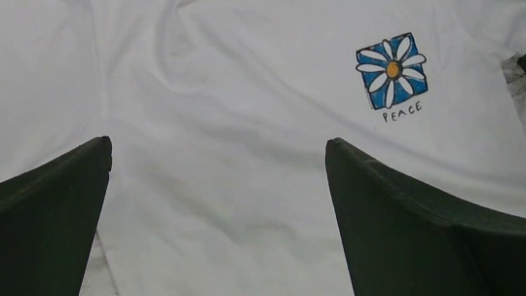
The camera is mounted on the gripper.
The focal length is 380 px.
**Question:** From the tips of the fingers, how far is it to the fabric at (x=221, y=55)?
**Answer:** approx. 22.7 centimeters

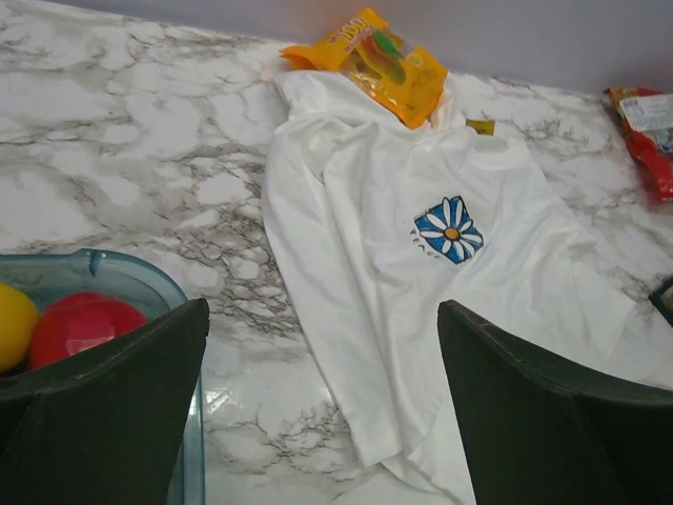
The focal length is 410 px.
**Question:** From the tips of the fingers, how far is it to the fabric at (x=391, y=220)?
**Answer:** approx. 32.0 centimeters

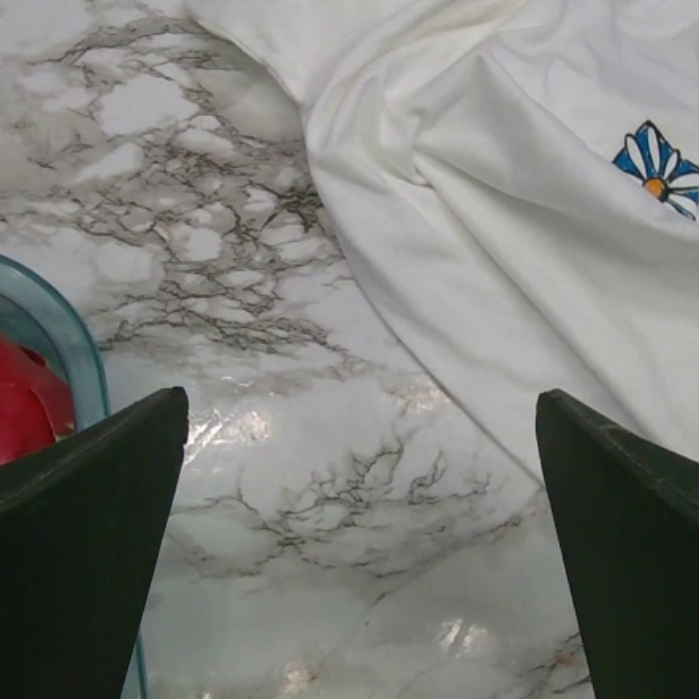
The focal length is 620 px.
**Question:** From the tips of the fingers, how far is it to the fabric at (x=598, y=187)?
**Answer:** approx. 26.9 centimeters

